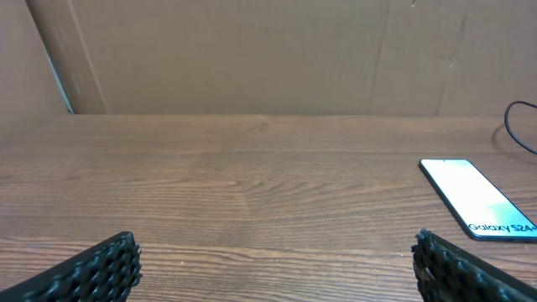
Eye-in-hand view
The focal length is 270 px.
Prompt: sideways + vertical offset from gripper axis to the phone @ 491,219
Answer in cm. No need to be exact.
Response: Right by 26cm / down by 13cm.

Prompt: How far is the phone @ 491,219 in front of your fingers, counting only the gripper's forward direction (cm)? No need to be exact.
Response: About 17cm.

